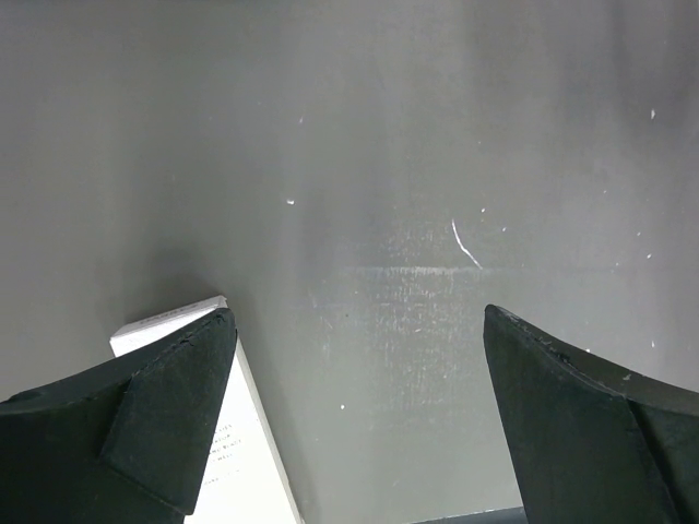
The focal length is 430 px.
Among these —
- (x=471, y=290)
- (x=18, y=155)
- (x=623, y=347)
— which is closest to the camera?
(x=18, y=155)

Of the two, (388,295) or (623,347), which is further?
(623,347)

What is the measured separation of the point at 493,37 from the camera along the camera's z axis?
27.9cm

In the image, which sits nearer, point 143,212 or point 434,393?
point 143,212

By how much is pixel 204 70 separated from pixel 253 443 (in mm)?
212

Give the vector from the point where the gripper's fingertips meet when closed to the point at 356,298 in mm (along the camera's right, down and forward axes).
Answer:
(0, 4, 128)

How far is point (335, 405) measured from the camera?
28.1 centimetres

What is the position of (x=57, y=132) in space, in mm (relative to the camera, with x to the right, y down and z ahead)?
(-161, -70, 228)

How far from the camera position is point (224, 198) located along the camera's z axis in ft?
0.824

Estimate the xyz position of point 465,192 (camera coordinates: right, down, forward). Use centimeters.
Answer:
(7.4, -4.7, 28.7)

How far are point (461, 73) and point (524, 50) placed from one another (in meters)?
0.050

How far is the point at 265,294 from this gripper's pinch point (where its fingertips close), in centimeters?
12.7

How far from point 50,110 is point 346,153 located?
16.3cm

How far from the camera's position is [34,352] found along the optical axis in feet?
0.775

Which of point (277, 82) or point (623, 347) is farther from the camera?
point (623, 347)

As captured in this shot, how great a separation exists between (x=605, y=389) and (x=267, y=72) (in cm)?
23.9

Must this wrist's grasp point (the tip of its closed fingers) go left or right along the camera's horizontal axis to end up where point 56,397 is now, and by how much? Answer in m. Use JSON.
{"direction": "left", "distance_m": 0.053}

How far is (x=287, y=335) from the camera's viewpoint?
0.882 ft

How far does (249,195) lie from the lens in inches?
10.02

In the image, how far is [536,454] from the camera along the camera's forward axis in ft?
0.340

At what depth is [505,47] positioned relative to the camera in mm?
282

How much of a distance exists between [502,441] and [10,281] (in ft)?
1.093

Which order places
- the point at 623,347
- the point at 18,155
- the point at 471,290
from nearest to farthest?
the point at 18,155 < the point at 471,290 < the point at 623,347

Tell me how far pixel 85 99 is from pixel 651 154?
380 mm

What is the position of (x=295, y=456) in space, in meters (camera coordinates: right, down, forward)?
(-0.039, 0.127, 0.279)

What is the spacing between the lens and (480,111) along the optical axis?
0.927 ft

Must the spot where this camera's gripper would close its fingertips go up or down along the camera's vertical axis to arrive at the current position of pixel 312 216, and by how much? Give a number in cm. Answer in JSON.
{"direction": "up", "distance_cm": 4.8}
